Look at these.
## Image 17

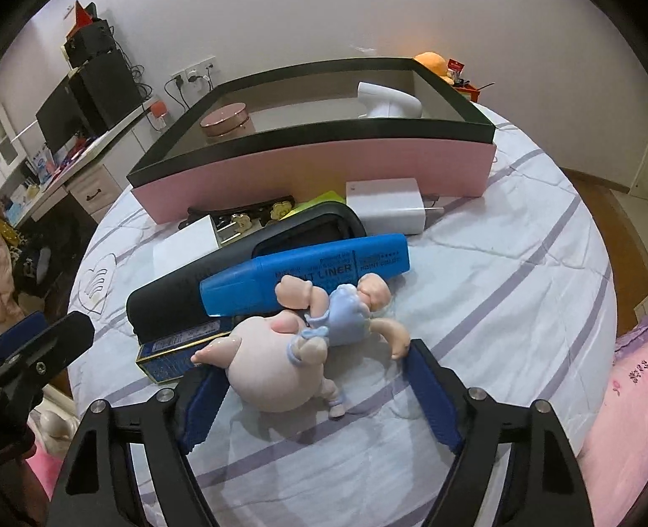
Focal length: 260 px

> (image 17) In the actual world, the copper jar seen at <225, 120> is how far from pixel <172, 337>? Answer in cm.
That's roughly 17.5 cm.
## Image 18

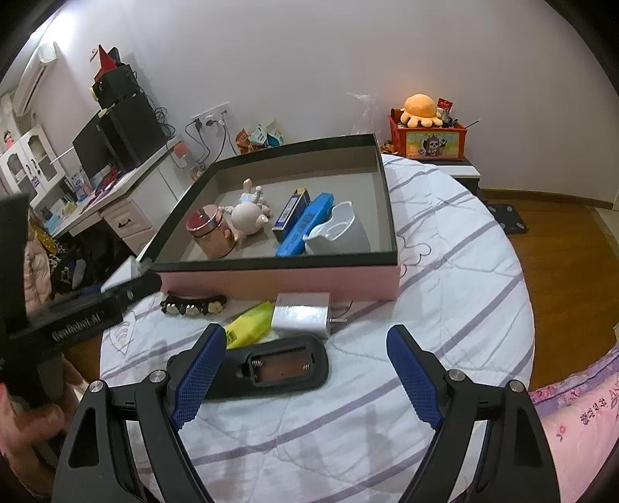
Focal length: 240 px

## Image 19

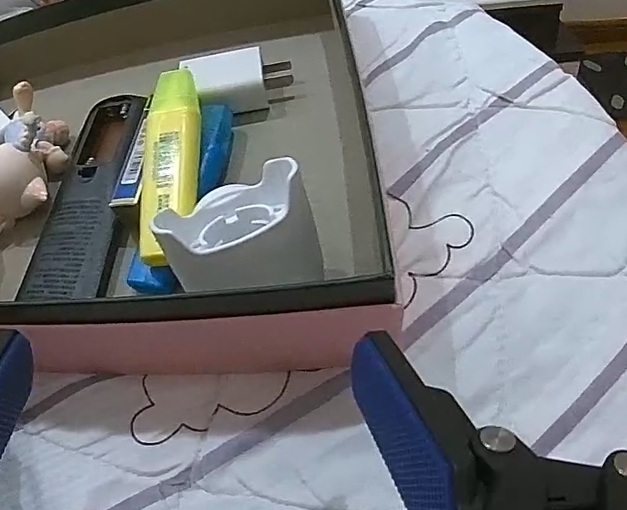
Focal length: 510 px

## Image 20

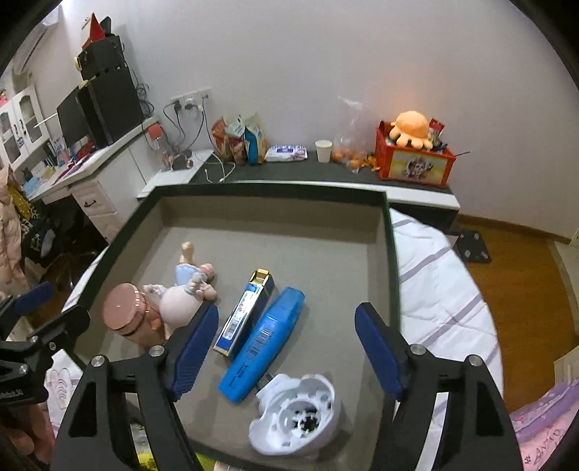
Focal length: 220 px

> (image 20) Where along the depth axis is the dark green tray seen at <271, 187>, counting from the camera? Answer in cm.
About 22.6 cm from the camera.
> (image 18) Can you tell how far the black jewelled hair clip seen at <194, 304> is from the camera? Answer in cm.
It's about 23.9 cm away.
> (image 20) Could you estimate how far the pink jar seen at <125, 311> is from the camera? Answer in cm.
Its depth is about 14.1 cm.
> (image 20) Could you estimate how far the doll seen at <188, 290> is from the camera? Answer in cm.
16.7 cm.
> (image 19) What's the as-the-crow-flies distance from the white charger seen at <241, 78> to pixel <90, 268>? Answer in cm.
My estimate is 12.5 cm.
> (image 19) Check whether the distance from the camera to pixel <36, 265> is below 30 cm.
yes
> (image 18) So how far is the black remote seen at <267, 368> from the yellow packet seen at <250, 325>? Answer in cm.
About 4.5 cm apart.
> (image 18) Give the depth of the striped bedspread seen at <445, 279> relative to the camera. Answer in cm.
Approximately 19.2 cm.
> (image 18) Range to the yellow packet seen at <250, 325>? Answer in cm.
Close to 20.4 cm.
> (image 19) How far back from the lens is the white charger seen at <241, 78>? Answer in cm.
The white charger seen at <241, 78> sits about 25.5 cm away.
